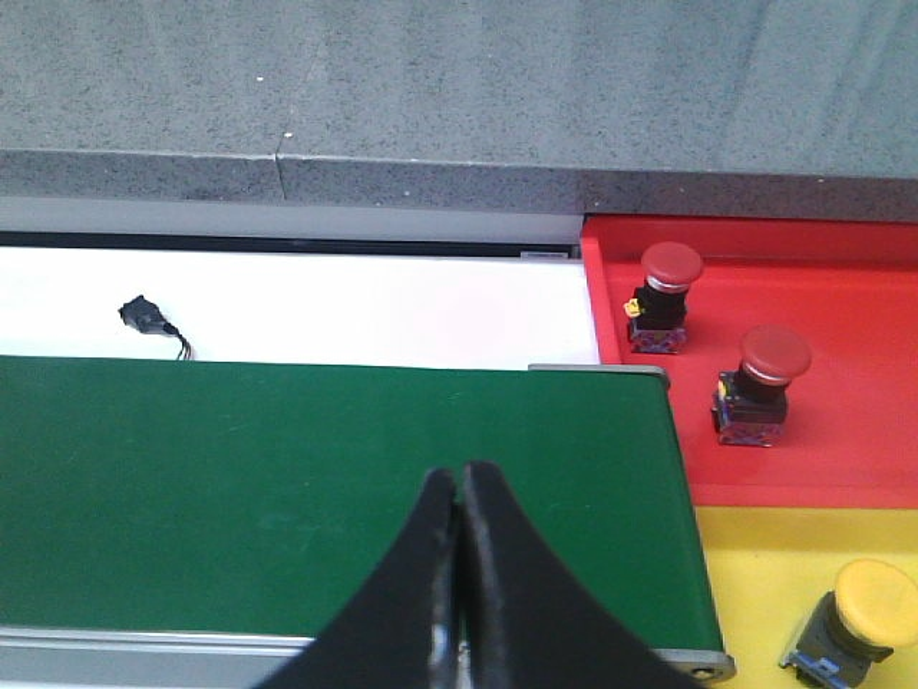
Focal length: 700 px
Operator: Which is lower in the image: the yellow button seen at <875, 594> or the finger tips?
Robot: The yellow button seen at <875, 594>
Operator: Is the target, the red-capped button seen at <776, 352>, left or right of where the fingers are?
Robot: Right
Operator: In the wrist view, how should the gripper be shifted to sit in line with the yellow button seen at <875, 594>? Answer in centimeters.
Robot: Right by 17.5cm, down by 13.9cm
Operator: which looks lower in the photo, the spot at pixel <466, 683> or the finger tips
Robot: The spot at pixel <466, 683>
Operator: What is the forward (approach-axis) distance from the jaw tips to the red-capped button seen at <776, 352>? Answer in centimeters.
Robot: Approximately 26.4cm
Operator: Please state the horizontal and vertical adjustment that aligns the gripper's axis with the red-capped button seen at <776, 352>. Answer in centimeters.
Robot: Right by 17.8cm, down by 8.0cm
